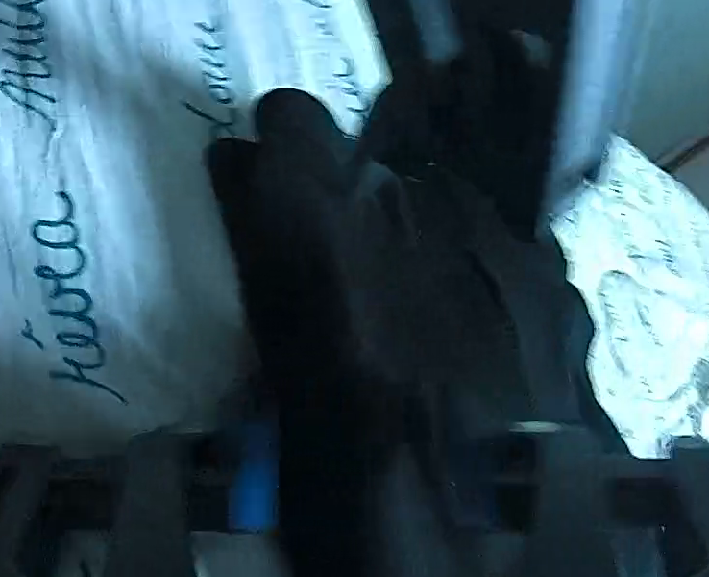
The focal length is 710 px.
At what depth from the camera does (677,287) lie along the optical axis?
52.1 centimetres

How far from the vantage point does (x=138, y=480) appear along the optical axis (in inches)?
3.12

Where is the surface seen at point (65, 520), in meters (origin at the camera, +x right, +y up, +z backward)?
(-0.035, -0.029, -0.079)

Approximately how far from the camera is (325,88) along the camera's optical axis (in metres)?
0.224

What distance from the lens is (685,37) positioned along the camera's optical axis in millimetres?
1174

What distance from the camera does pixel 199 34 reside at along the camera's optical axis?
0.182m

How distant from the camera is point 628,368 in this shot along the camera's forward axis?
335 mm

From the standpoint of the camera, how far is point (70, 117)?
132 millimetres

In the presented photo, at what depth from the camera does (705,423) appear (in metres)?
0.414

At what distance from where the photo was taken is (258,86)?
19.3 centimetres
